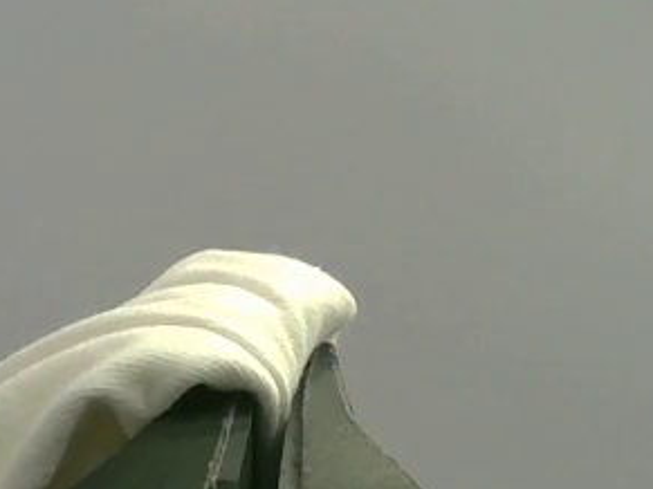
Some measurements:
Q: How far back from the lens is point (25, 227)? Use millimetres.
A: ~397 mm
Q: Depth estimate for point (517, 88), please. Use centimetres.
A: ~54.8 cm
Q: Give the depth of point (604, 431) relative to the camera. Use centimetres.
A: ~58.3 cm
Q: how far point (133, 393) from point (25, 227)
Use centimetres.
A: ~30.5 cm
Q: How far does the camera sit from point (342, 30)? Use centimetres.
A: ~48.5 cm
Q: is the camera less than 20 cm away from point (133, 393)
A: yes
